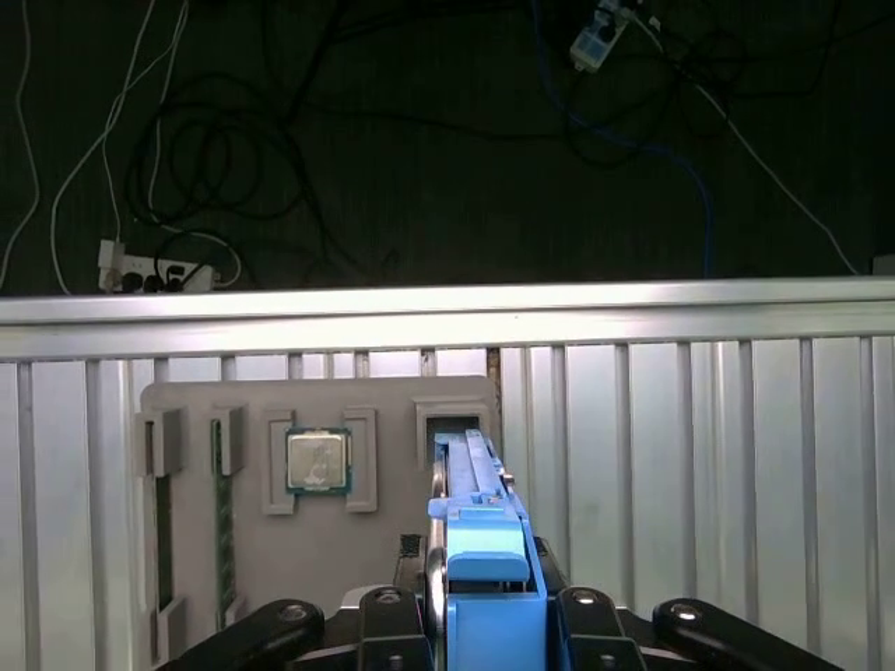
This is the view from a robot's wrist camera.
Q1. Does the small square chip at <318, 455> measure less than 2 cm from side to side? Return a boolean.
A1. False

